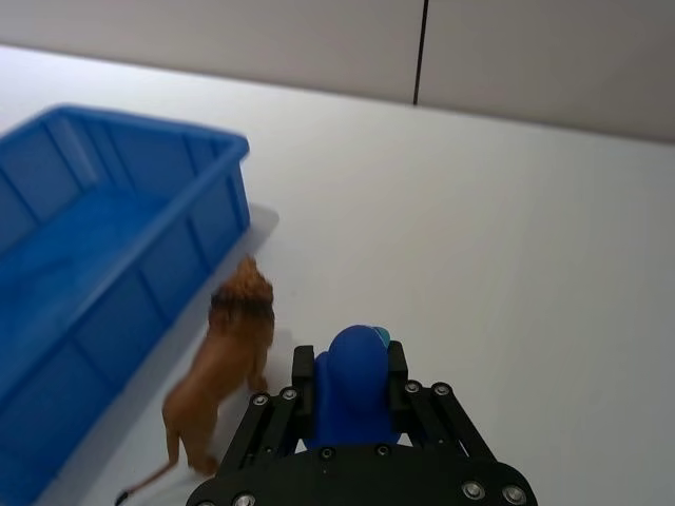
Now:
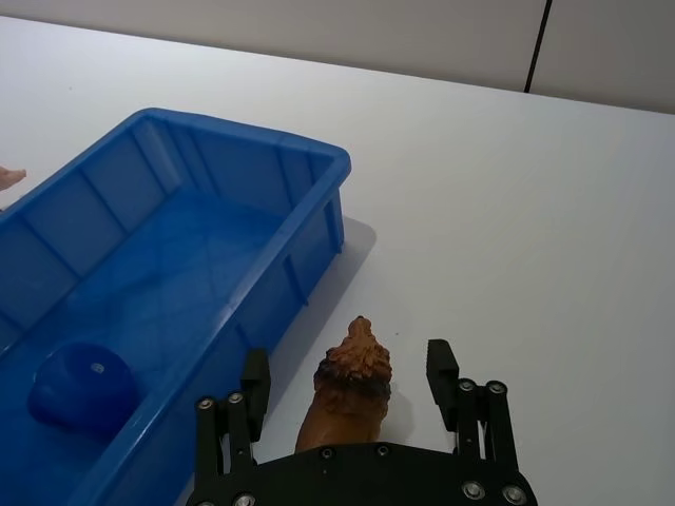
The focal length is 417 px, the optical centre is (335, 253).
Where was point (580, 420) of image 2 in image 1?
[440, 345]
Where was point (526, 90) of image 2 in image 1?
[415, 102]
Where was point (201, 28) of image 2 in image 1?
[122, 48]
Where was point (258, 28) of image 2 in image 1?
[178, 49]
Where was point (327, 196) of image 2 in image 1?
[227, 171]
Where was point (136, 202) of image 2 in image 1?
[50, 194]
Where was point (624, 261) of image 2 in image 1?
[481, 228]
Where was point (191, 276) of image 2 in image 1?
[104, 257]
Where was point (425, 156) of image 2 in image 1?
[325, 154]
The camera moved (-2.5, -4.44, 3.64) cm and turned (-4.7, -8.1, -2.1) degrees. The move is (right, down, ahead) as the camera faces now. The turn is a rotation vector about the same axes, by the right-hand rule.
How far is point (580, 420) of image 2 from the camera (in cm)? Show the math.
In image 1: (440, 345)
Lens distortion: small
Corrected for the turn = (440, 345) rotated by (4.7, 8.1, 2.1) degrees = (500, 318)
Disparity in y = 318 - 420 = -102 px
Pixels from centre = 318 - 253 = 65 px
Depth = (focal length × move down - pixels from centre × move ahead) / disparity = (417 × (-4.44) - 65 × 3.64) / (-102) = (-1851.48 - 236.6) / (-102) = -2088.08 / (-102) = 20.5 cm
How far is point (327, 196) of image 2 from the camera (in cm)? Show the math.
In image 1: (227, 171)
Lens distortion: small
Corrected for the turn = (227, 171) rotated by (4.7, 8.1, 2.1) degrees = (290, 135)
Disparity in y = 135 - 196 = -61 px
Pixels from centre = 135 - 253 = -118 px
Depth = (focal length × move down - pixels from centre × move ahead) / disparity = (417 × (-4.44) - (-118) × 3.64) / (-61) = (-1851.48 - (-429.52)) / (-61) = -1421.96 / (-61) = 23.3 cm
